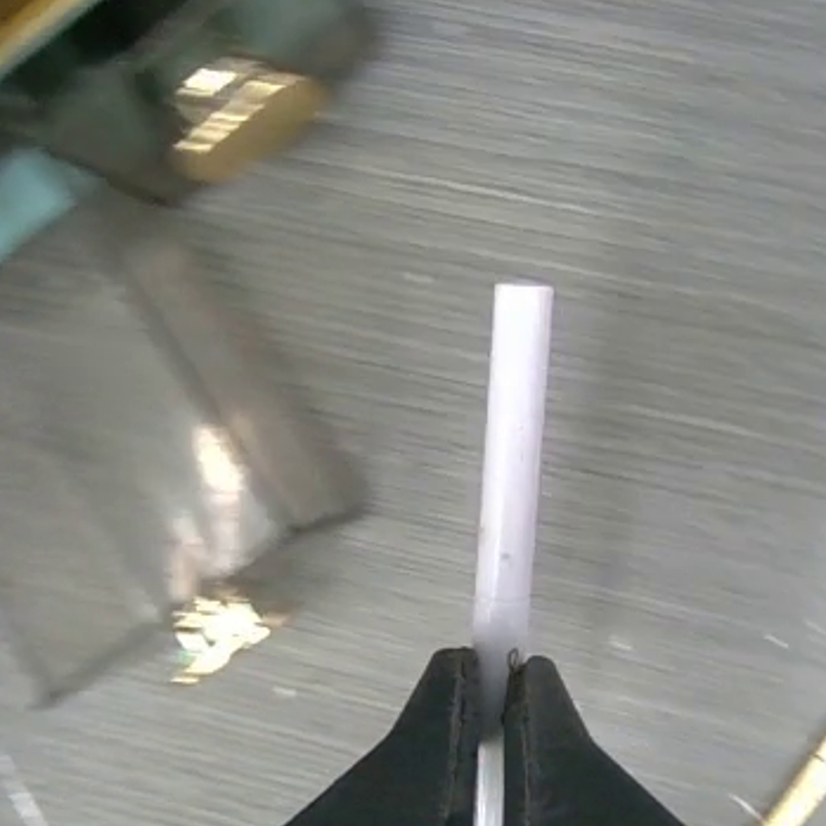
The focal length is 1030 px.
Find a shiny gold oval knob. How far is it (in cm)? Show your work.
Location: (247, 105)
Edges: (179, 143), (301, 75)
Span in the image = √((301 - 179)² + (143 - 75)²) = 140 px
Physical span ≈ 3.4 cm
Depth = focal length × physical span / span in the image = 1030 × 3.4 / 140 = 25.0 cm
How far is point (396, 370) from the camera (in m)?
0.301
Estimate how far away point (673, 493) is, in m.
0.294
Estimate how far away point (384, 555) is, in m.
0.307
